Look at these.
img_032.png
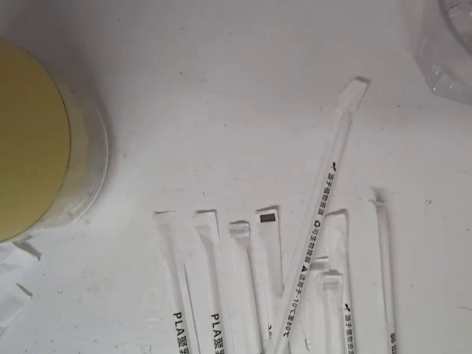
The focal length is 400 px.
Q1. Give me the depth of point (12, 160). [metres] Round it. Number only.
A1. 0.21

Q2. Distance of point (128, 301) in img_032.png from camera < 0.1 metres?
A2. no

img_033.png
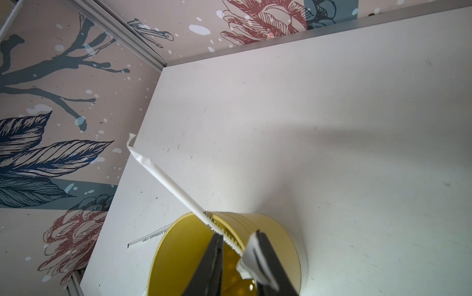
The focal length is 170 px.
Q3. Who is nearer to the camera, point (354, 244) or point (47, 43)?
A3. point (354, 244)

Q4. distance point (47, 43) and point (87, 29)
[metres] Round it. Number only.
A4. 0.10

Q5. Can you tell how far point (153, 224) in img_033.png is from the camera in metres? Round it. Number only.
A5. 0.41

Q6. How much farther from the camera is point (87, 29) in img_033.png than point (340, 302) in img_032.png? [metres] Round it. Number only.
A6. 0.23

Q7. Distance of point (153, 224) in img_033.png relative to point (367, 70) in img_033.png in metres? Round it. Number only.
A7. 0.52

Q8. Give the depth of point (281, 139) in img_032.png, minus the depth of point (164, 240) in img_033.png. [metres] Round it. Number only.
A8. 0.11

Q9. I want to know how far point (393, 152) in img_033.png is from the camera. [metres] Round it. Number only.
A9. 0.21

